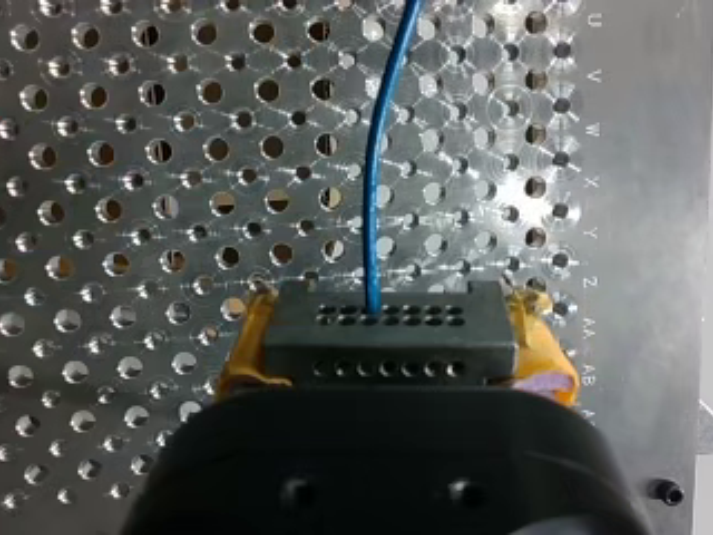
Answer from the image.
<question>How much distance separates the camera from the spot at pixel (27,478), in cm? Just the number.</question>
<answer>28.2</answer>
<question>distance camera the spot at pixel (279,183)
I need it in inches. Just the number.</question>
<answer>10.4</answer>
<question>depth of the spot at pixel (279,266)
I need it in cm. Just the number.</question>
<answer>27.2</answer>
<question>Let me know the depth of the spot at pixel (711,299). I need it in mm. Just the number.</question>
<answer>299</answer>
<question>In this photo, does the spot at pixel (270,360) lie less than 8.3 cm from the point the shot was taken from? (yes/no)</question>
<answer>no</answer>
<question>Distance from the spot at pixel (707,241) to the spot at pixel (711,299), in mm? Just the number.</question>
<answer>33</answer>
